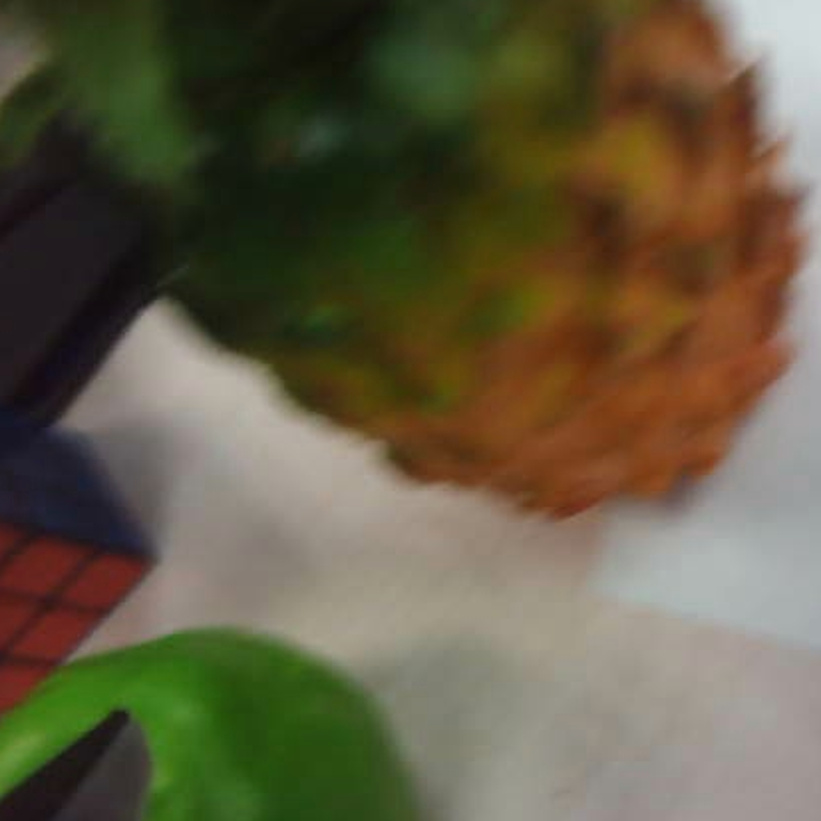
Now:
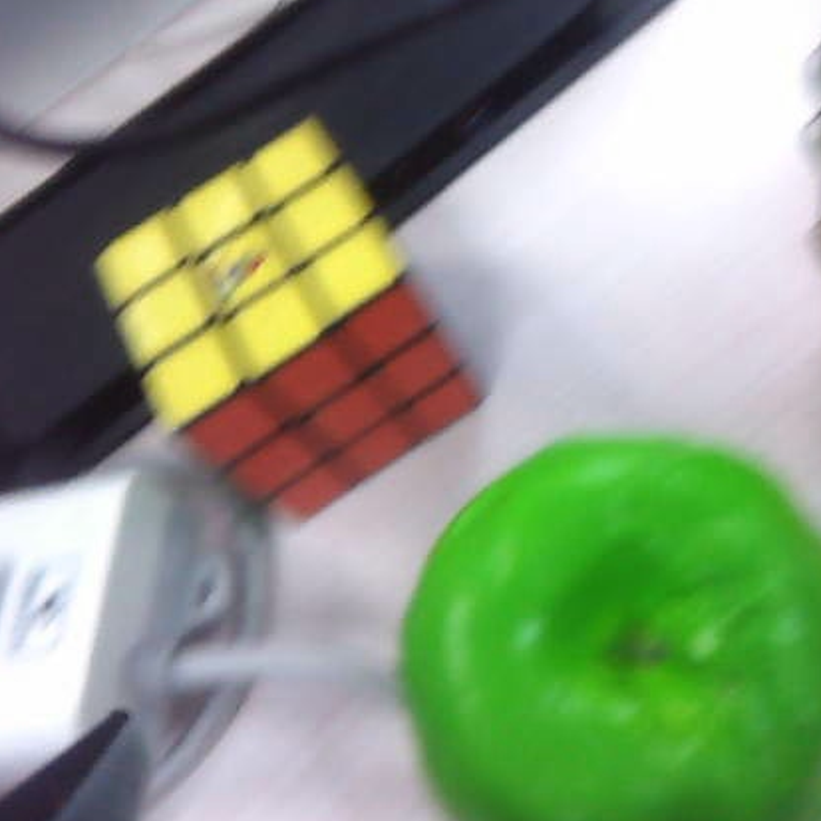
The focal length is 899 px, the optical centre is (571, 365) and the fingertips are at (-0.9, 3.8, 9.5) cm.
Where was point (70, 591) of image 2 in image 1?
out of view
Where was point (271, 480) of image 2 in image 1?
out of view
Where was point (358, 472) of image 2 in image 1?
[44, 660]
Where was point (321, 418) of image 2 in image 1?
out of view
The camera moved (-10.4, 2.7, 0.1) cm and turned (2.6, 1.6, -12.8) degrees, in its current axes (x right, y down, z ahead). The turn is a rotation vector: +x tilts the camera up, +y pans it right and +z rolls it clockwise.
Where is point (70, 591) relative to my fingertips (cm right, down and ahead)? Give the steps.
Match in image 1: out of view, so can't triangulate
Depth by eye ≈ 18.1 cm
Right of the camera = (x - centre x) * depth / focal length = (70 - 571) * 18.1 / 899 = -10.1 cm
Down from the camera = (y - centre y) * depth / focal length = (591 - 365) * 18.1 / 899 = 4.6 cm
Offset = (right, down, depth) - fingertips = (-10.1, 4.6, 18.1) - (-0.9, 3.8, 9.5) = (-9.2, 0.8, 8.6) cm
Would the fingertips close on that exact spot? no
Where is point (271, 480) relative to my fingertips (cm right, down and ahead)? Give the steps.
Match in image 1: out of view, so can't triangulate
Depth by eye ≈ 20.6 cm
Right of the camera = (x - centre x) * depth / focal length = (271 - 571) * 20.6 / 899 = -6.9 cm
Down from the camera = (y - centre y) * depth / focal length = (480 - 365) * 20.6 / 899 = 2.6 cm
Offset = (right, down, depth) - fingertips = (-6.9, 2.6, 20.6) - (-0.9, 3.8, 9.5) = (-6.0, -1.2, 11.1) cm
Would the fingertips close on that exact spot? no
